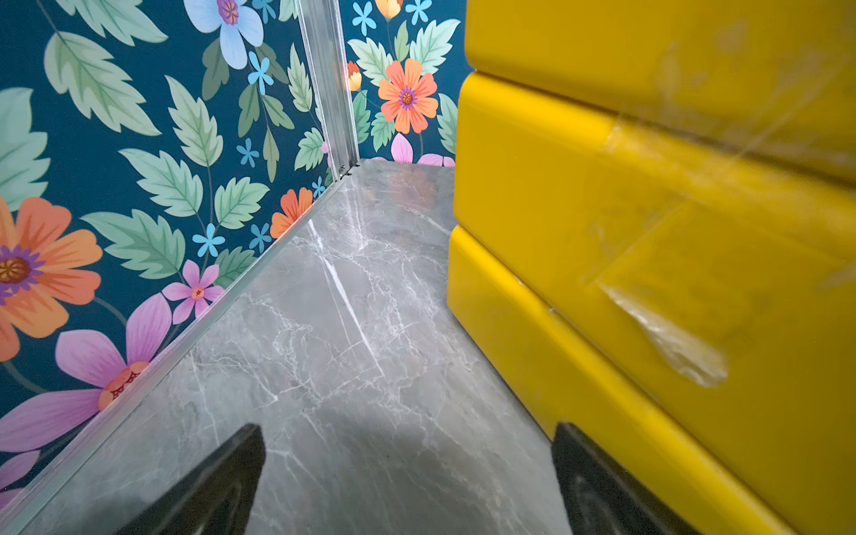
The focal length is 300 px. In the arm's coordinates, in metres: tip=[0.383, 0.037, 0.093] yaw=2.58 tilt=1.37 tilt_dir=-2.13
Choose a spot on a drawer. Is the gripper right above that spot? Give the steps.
Drawer: at (688, 249)
Going straight down, the gripper lands at: (418, 520)
Gap right in the image ~ 0.074 m
Gap up in the image ~ 0.021 m
Image right, in the arm's axes = (cos(yaw), sin(yaw)) = (cos(2.58), sin(2.58)) = (-0.846, 0.533)
Image up, in the arm's axes = (-sin(yaw), cos(yaw)) = (-0.533, -0.846)
Move = gap right * image right + gap up * image up = 0.074 * (-0.846, 0.533) + 0.021 * (-0.533, -0.846) = (-0.074, 0.022) m
New position = tip + move = (0.383, 0.037) + (-0.074, 0.022) = (0.309, 0.059) m
Length of the move = sqrt((-0.074)**2 + 0.022**2) = 0.077 m
Lined up (within 0.02 m)? 0.077 >= 0.02, so no
